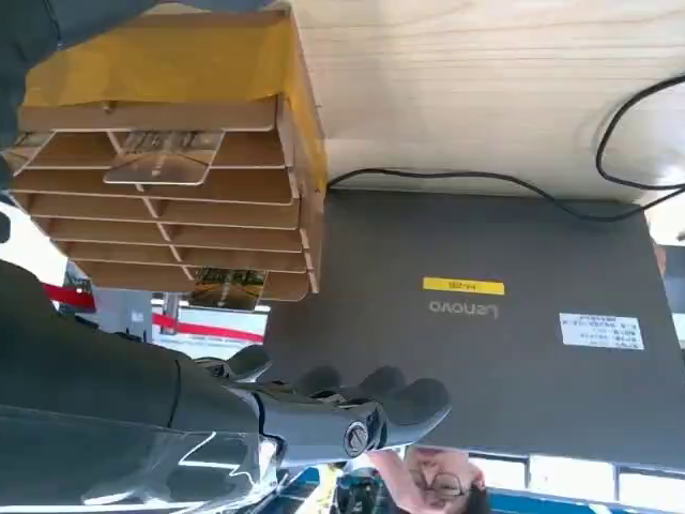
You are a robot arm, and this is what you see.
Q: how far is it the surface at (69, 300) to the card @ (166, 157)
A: 126.7 cm
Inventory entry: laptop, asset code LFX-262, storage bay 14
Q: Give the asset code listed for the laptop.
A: LFX-262
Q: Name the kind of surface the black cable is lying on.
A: A light wood-grain surface
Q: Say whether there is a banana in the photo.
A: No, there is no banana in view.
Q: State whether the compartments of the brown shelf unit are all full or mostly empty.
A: Mostly empty
